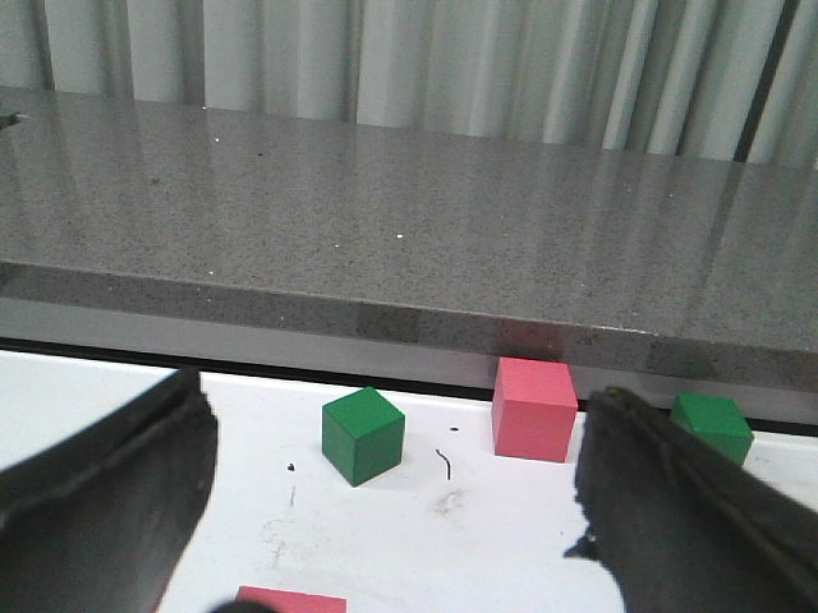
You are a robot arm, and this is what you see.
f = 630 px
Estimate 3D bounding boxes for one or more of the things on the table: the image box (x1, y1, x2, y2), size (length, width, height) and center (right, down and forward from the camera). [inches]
green cube: [322, 387, 405, 487]; [1.9, 1.9, 2.0]; [-1.5, 4.2, 19.9] in

